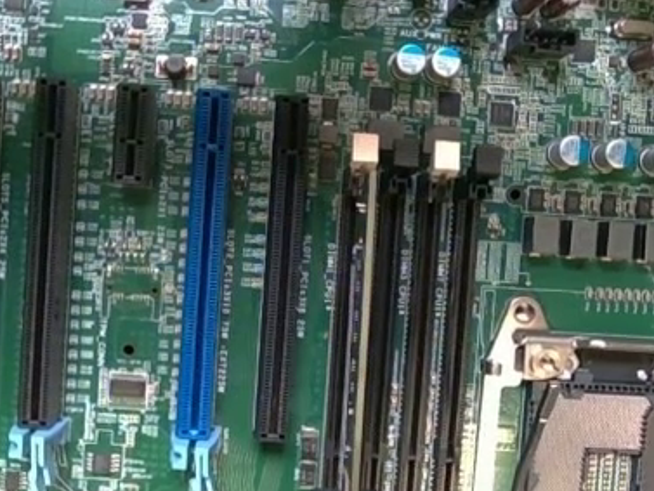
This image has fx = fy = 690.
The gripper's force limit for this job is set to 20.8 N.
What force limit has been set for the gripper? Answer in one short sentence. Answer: The gripper's force limit is 20.8 N.
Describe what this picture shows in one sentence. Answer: It shows a close view of a green computer motherboard with black and blue expansion slots, memory slots, small round capacitors and part of a processor socket.
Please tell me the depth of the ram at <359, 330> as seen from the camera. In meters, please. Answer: 0.186
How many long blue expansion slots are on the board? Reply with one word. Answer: One
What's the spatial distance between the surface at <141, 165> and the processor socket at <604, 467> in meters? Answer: 0.152
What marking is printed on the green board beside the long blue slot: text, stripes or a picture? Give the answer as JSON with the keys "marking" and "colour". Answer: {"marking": "text", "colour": "white"}
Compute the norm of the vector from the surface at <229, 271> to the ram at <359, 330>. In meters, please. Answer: 0.039
